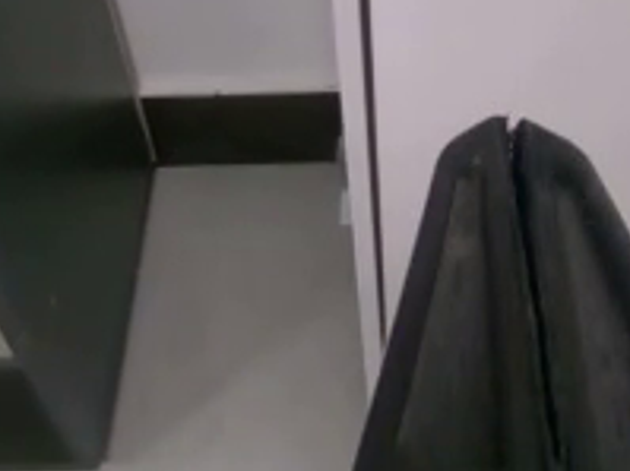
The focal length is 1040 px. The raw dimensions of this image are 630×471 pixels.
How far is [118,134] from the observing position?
0.792 m

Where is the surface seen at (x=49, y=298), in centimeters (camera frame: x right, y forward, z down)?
(-15.3, 62.7, 3.6)

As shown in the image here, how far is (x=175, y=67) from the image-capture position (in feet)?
2.688

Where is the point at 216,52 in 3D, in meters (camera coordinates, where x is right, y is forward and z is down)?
(-0.073, 0.807, -0.142)

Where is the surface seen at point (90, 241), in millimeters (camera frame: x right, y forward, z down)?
(-148, 714, 4)

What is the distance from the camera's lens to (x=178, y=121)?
86.1cm

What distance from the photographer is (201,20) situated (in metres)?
0.783

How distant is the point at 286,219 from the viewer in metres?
0.852

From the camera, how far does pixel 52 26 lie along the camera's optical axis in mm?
644

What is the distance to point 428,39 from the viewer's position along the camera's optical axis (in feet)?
1.339

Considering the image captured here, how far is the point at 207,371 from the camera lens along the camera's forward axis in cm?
77.1

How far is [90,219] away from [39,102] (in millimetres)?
114

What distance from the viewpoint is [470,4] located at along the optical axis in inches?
15.52
